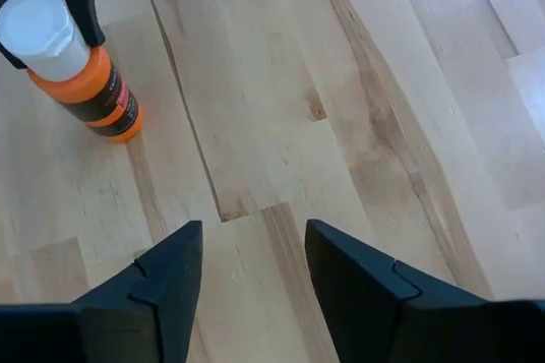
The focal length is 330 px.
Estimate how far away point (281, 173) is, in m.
0.212
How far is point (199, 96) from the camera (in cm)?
22.1
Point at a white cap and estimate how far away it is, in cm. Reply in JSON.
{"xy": [36, 28], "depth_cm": 12.0}
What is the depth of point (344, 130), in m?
0.217
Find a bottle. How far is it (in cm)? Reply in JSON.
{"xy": [72, 70], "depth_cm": 13.7}
